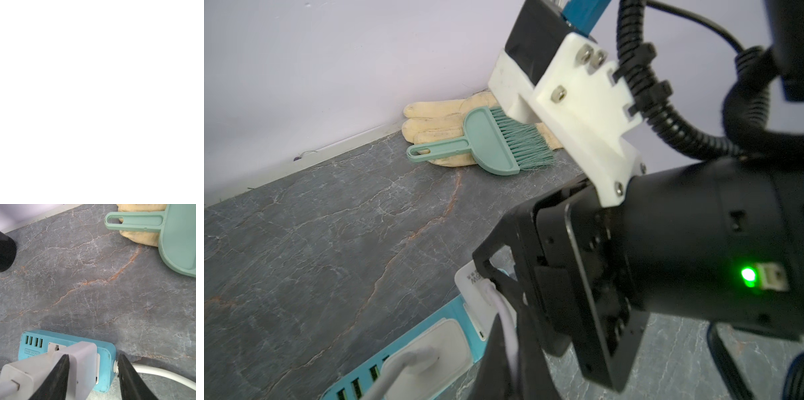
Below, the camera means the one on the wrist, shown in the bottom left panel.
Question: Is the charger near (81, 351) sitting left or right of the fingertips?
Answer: left

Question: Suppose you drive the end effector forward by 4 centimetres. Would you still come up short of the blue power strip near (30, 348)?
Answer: Yes.

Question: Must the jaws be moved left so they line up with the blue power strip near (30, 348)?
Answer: Yes.

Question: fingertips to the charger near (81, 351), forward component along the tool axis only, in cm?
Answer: 0.8

